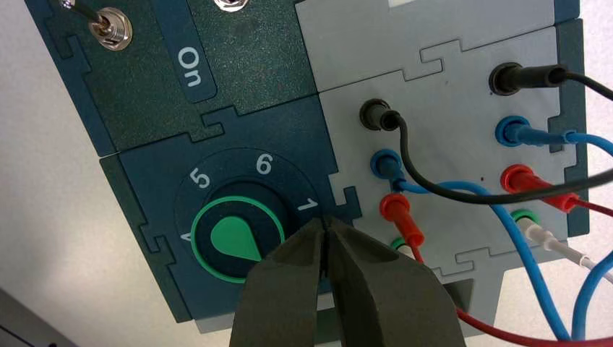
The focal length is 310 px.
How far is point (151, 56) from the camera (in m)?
0.133
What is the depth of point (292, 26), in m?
0.128
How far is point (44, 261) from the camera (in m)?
0.268
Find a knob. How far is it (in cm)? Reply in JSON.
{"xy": [234, 239], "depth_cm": 13.2}
